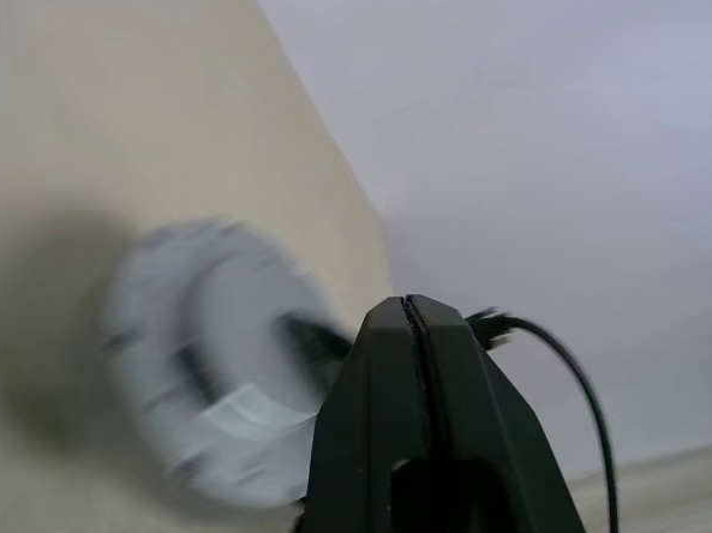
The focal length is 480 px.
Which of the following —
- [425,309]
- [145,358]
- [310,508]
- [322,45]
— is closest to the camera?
[310,508]

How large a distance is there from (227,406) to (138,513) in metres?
0.076

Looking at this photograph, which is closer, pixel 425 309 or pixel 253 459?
pixel 425 309

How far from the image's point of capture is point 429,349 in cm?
7.1

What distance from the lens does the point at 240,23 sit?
0.491 metres

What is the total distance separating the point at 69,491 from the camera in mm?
155

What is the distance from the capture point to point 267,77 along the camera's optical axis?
1.704ft

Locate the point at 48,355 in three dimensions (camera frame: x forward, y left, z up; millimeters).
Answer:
(165, 109, -32)

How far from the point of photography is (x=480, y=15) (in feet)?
1.839

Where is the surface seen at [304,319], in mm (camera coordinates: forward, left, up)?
(186, 20, -21)

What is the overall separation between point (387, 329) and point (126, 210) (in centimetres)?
19.2

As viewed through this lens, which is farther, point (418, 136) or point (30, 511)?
point (418, 136)

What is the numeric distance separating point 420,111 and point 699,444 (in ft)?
2.637

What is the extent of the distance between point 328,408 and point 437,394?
0.016 m

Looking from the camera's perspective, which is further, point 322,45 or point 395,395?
point 322,45

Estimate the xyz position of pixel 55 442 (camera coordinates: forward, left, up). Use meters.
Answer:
(0.157, 0.102, -0.060)

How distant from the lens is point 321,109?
643 millimetres

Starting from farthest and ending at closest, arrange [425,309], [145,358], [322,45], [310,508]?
[322,45], [145,358], [425,309], [310,508]

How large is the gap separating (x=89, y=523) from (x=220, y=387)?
7.4cm

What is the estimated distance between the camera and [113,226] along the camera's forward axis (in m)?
0.212

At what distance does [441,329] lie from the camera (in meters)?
0.074

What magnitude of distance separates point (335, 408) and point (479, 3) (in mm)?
602

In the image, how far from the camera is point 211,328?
0.475 feet
